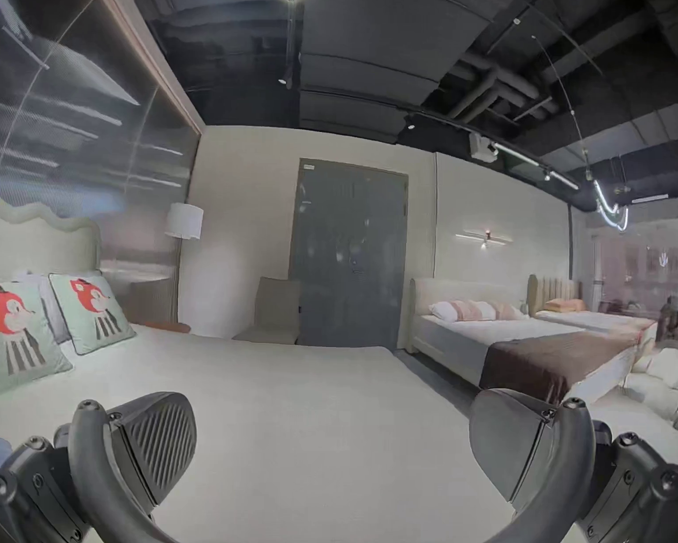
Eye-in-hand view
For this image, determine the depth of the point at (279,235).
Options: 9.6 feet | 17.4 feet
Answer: 9.6 feet
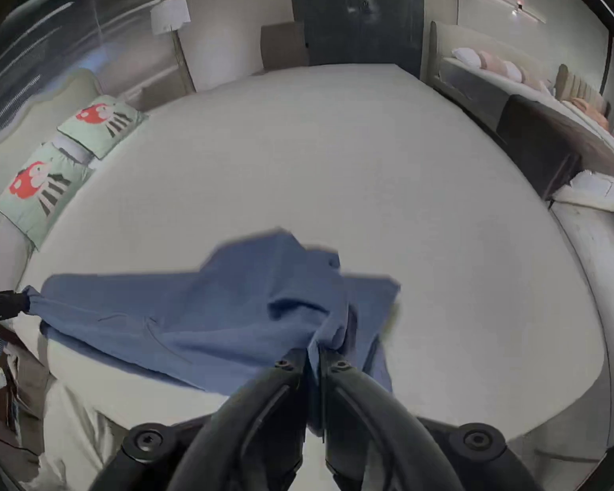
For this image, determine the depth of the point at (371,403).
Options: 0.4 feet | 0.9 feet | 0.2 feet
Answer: 0.2 feet
